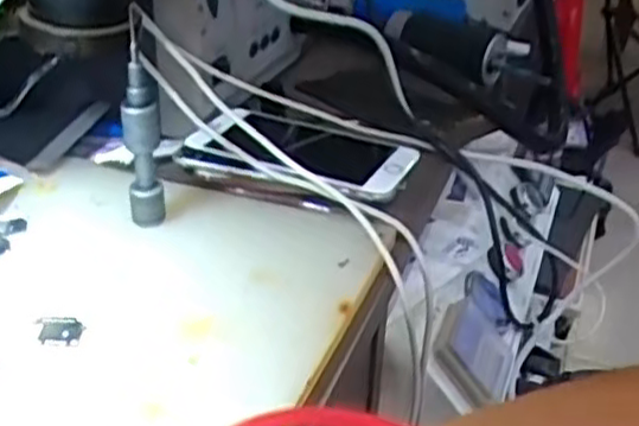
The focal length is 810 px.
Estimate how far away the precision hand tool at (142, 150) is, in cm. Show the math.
Opposite edges: (136, 61), (147, 227)
True size across the view ≈ 8.3 cm
Apparent size = sqrt((147 - 136)^2 + (227 - 61)^2) = 166 px
Distance = focal length * true size / apparent size = 810 * 8.3 / 166 = 40.5 cm
